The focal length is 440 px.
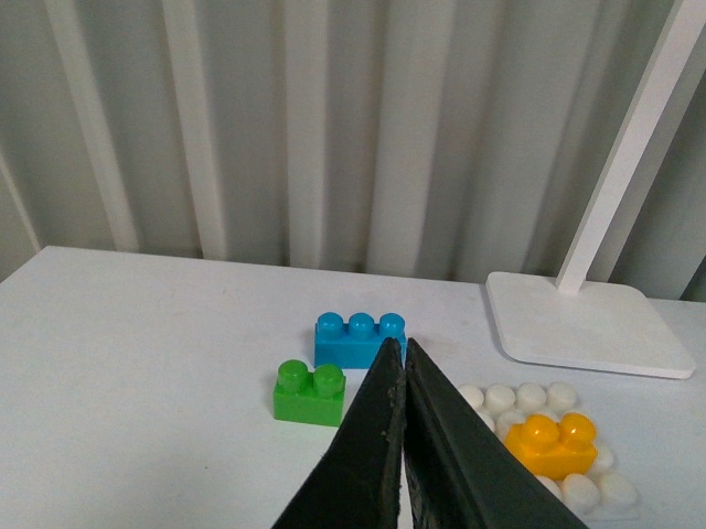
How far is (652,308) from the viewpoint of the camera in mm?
585

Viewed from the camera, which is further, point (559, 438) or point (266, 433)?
point (266, 433)

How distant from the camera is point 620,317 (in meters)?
0.563

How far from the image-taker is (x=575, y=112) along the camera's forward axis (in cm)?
55.7

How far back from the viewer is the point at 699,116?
0.554 m

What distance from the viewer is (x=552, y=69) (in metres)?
0.520

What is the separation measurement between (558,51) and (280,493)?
1.813 ft

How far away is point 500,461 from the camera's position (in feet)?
0.211

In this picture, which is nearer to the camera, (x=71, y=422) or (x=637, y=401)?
(x=71, y=422)

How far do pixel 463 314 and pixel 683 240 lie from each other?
32.9cm

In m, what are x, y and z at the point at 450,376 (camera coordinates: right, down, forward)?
(0.108, 0.115, 0.479)

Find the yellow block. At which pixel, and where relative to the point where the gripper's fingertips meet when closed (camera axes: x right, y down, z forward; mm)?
[553, 443], offset (152, 116, 246)

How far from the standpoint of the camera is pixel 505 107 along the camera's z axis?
55.5cm

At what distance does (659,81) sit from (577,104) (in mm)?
124

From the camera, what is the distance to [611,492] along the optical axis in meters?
0.352

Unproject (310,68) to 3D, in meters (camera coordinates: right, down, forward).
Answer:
(-0.050, -0.246, 0.534)

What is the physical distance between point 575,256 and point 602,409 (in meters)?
0.195

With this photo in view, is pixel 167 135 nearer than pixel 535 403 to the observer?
No
